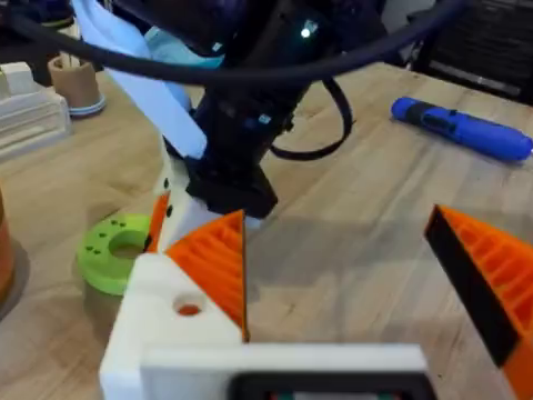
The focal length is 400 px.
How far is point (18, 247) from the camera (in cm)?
37.7
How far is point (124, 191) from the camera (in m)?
0.456
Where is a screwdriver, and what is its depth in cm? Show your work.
Position in the image: (494, 139)
Edge pixels: (467, 146), (476, 117)
Span in pixels = √((476 - 467)² + (146 - 117)²) = 30 px
Actual span ≈ 4.3 cm
Distance from the camera = focal length · actual span / span in pixels = 400 · 4.3 / 30 = 57.3 cm
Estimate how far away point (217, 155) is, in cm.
26.3
